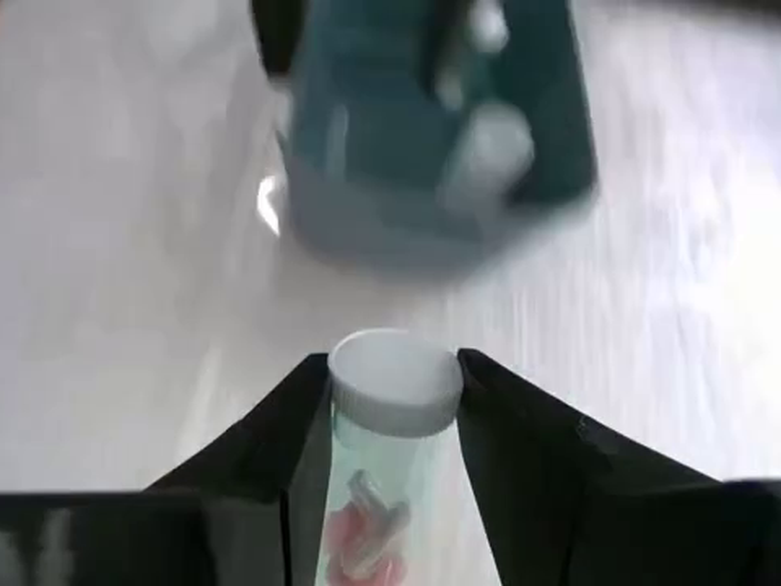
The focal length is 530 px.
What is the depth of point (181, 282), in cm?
25.7
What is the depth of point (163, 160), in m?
0.29
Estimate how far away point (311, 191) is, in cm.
20.8
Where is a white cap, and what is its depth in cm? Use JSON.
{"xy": [397, 383], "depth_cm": 9.2}
